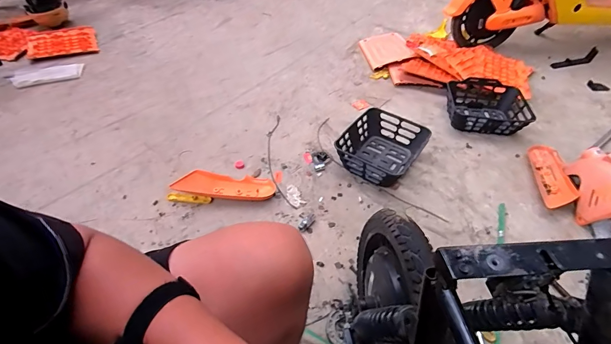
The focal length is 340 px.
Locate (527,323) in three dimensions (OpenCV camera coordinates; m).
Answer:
(0.320, 0.219, 0.494)

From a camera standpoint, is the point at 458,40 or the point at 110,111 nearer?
the point at 110,111

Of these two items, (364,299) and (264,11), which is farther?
(264,11)

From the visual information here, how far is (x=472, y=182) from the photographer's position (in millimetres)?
1377

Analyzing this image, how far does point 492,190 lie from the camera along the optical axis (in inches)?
52.92

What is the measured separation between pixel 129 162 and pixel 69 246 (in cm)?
117.3

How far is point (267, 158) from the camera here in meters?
1.407

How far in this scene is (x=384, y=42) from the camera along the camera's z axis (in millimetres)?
2149

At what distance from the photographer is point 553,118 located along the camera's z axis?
1.709 metres

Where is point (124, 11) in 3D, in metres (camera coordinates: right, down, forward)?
(-1.276, -1.134, 2.422)

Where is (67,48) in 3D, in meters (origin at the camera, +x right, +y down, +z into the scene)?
(-1.372, -0.711, 1.972)

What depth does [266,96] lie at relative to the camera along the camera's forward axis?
69.66 inches

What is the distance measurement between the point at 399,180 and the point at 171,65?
4.692ft

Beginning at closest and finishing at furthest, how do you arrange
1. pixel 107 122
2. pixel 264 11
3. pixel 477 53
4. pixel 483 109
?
1. pixel 107 122
2. pixel 483 109
3. pixel 477 53
4. pixel 264 11

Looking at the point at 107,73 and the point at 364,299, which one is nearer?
the point at 364,299

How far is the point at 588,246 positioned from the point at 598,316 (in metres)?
0.085

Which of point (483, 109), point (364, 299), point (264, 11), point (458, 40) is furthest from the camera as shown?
point (264, 11)

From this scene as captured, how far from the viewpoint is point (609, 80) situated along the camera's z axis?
2.067m

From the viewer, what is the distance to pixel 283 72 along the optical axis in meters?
1.950

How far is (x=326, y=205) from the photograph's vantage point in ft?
4.050

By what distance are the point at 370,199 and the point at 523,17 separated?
1.629 meters

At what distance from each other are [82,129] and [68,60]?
2.270 feet

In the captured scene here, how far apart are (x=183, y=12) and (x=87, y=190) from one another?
178.0 centimetres
